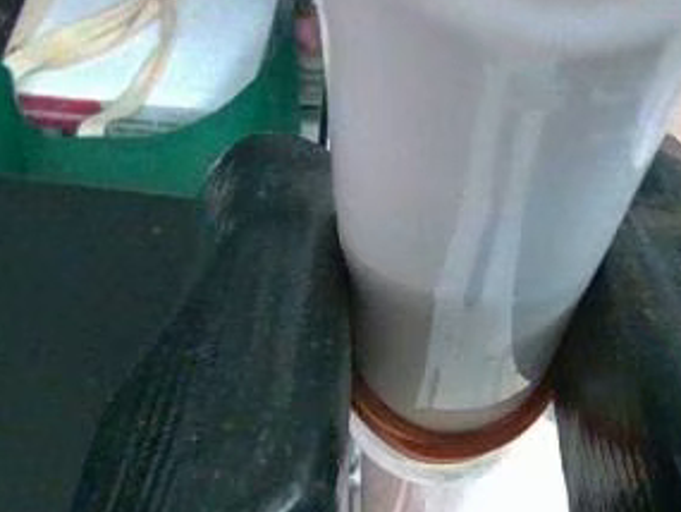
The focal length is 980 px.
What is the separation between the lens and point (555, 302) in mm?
74

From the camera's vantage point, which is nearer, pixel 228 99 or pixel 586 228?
pixel 586 228

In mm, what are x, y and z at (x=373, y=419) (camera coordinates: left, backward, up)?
(-3, -93, -15)

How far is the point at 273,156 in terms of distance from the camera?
0.281 feet

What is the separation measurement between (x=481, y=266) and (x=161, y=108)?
750mm

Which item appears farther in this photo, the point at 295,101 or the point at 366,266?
the point at 295,101

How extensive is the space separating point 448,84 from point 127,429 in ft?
0.10

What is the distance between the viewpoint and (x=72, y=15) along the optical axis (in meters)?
0.85

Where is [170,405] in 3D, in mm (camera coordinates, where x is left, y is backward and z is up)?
(11, -64, -9)

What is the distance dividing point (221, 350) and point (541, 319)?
25mm

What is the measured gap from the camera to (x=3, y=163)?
0.81 m

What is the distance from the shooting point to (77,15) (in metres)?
0.85

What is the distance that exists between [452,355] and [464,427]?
0.01 m

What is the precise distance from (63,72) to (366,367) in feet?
2.53

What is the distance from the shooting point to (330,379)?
6.8 cm

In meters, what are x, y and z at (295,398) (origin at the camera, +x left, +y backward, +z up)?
(0.003, -0.065, -0.009)

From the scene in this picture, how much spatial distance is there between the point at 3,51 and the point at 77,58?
0.06 metres

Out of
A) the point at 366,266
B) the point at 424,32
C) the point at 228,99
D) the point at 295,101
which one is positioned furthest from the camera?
the point at 295,101

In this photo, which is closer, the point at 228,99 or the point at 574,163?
the point at 574,163

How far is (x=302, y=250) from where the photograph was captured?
0.248 ft

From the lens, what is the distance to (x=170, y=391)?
0.214ft

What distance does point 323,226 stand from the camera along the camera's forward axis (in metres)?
0.08

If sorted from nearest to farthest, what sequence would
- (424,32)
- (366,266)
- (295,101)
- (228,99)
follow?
(424,32), (366,266), (228,99), (295,101)
